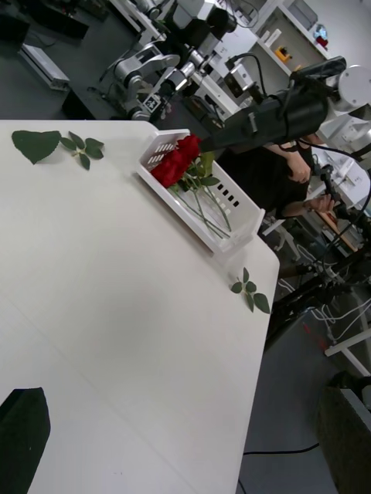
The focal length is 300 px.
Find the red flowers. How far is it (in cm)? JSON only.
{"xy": [175, 162], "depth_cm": 82.6}
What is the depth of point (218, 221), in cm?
95.6
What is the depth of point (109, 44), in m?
4.19
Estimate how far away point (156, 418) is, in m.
0.41
